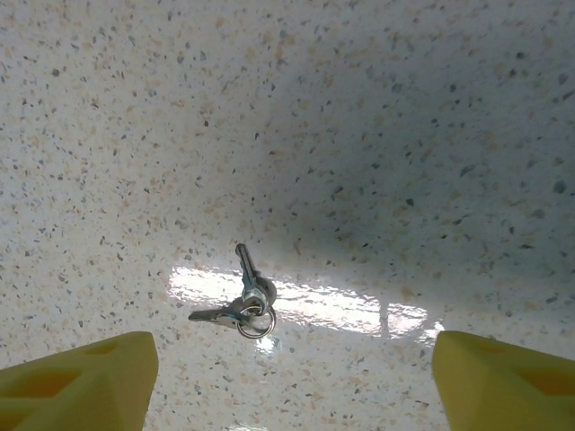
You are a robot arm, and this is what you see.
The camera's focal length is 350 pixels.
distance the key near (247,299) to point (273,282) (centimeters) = 1.4
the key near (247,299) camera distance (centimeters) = 14.6
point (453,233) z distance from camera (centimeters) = 12.3
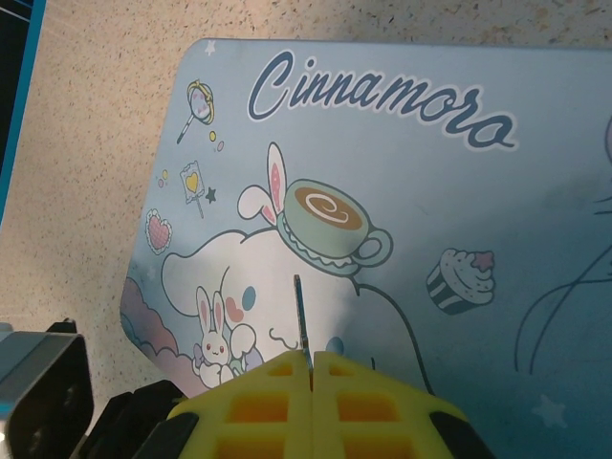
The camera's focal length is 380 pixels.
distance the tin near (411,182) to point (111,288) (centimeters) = 30.0
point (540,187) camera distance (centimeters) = 7.4
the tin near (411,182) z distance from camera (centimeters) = 9.1
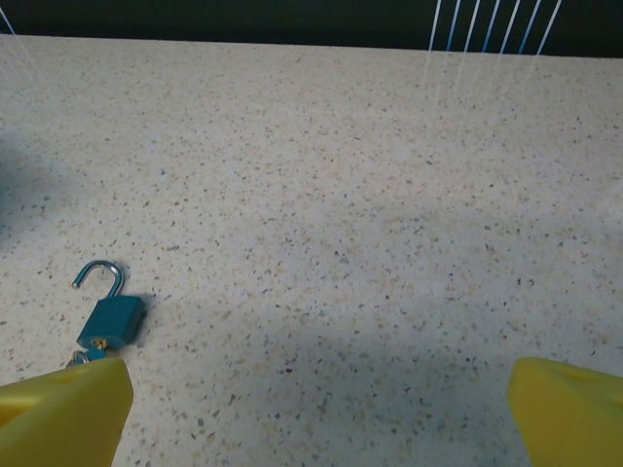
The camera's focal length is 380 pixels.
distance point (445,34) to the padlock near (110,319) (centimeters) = 40.7
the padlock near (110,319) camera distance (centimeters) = 18.2
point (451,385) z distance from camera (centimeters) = 16.9
